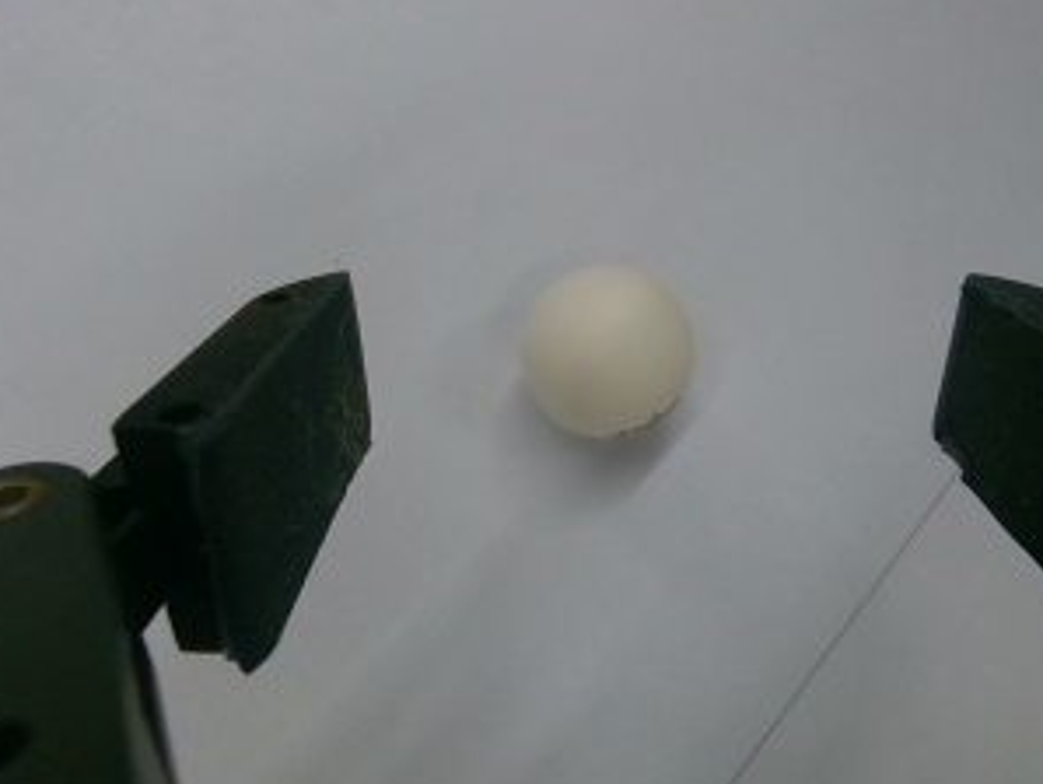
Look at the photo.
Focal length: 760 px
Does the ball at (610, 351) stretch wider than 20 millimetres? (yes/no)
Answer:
Yes.
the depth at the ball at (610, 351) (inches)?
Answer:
6.3 inches.
